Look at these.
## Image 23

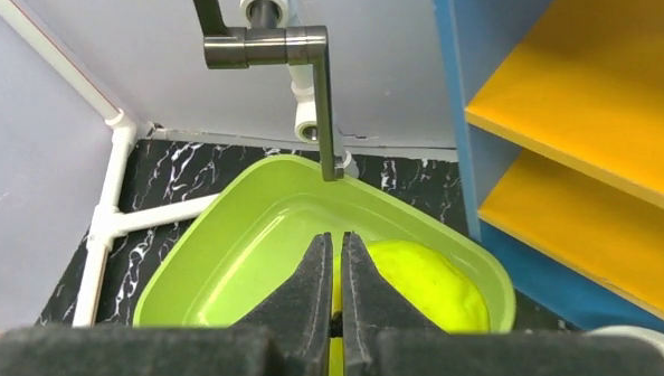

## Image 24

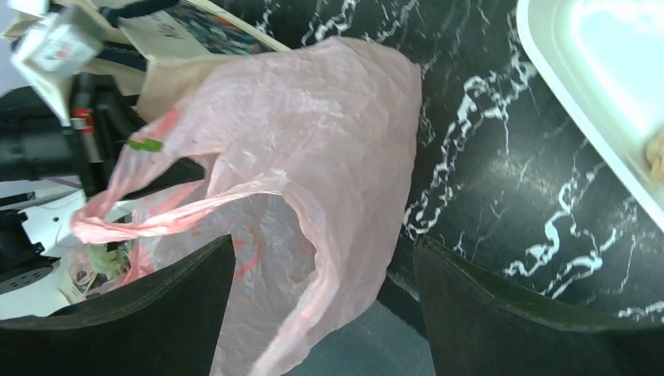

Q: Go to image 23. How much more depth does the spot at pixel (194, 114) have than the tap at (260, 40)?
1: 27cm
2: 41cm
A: 2
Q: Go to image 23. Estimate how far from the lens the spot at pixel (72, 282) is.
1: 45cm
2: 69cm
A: 2
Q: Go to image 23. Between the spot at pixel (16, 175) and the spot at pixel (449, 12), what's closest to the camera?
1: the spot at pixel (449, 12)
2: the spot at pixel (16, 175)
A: 1
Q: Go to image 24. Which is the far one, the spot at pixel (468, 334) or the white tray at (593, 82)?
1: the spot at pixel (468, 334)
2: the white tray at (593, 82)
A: 2
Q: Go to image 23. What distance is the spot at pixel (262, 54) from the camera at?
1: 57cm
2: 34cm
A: 2
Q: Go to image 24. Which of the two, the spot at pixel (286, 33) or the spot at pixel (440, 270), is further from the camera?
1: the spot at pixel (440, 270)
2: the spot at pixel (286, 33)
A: 2
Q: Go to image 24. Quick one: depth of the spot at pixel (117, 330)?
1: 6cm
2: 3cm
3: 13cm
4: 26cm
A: 1
